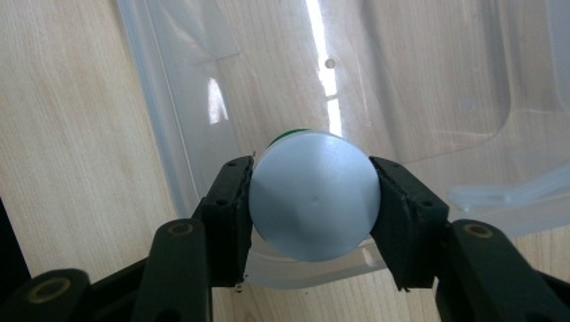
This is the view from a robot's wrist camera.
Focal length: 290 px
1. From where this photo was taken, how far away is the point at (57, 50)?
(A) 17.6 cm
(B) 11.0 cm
A
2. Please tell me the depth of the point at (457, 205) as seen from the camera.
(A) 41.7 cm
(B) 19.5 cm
B
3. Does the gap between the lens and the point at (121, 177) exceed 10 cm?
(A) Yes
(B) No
A
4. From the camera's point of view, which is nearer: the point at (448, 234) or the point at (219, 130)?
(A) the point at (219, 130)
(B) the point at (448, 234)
B
